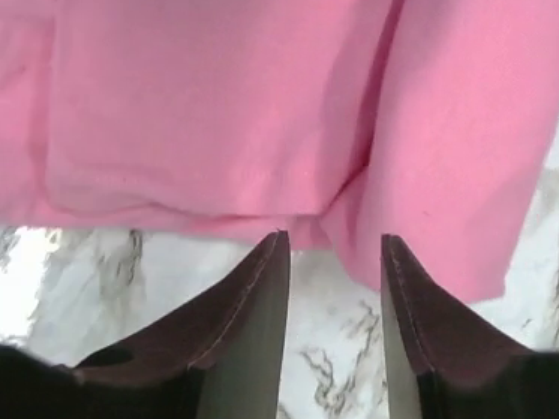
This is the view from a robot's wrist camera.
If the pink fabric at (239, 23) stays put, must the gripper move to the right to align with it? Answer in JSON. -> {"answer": false}
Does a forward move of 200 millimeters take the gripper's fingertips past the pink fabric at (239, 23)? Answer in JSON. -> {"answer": true}
